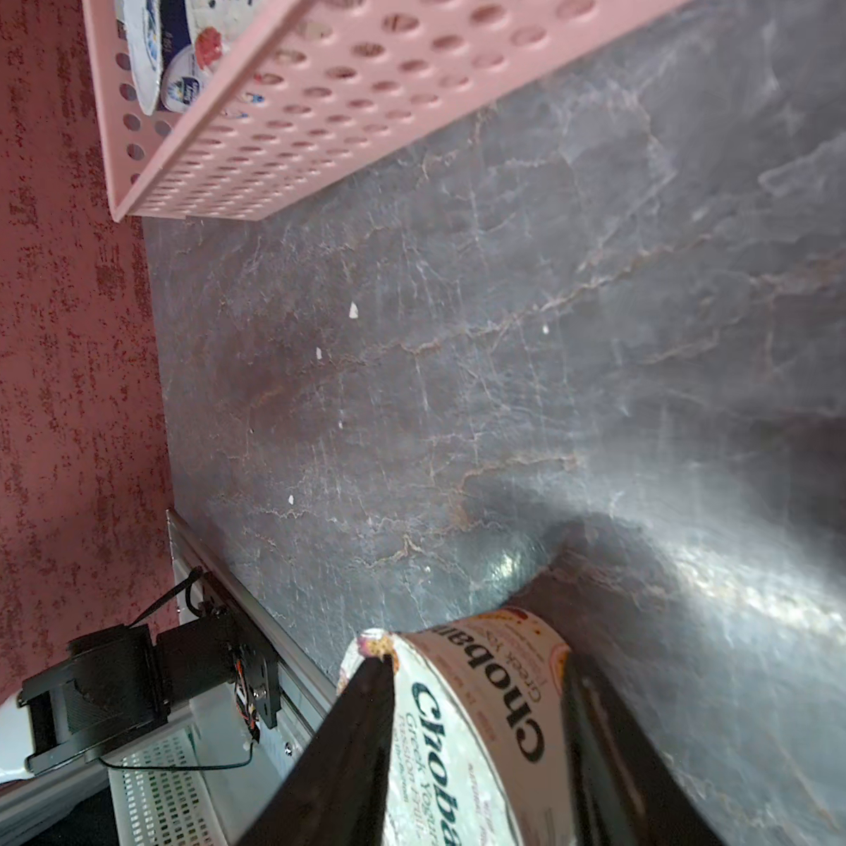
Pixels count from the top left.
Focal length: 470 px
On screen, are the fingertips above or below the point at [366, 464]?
below
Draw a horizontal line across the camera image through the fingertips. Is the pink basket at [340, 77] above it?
yes
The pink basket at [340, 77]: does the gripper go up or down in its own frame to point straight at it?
up
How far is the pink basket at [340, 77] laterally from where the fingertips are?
left by 1.6 in
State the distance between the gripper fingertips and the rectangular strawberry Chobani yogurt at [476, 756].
1.7 in
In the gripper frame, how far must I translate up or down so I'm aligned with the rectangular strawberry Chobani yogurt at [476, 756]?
down by 1.6 in
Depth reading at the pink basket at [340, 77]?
5.5 in
